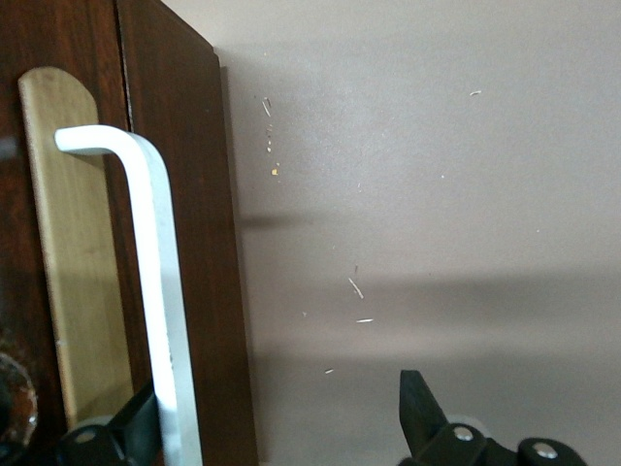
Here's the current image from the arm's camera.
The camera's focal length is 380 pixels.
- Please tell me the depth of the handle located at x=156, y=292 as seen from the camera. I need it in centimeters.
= 12.3
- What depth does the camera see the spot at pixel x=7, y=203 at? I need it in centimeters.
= 11.0
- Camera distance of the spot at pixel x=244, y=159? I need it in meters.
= 0.273
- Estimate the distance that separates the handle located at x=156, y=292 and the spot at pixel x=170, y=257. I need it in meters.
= 0.013
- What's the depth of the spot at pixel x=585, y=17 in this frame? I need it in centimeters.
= 21.9
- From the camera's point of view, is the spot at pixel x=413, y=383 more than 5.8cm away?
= yes
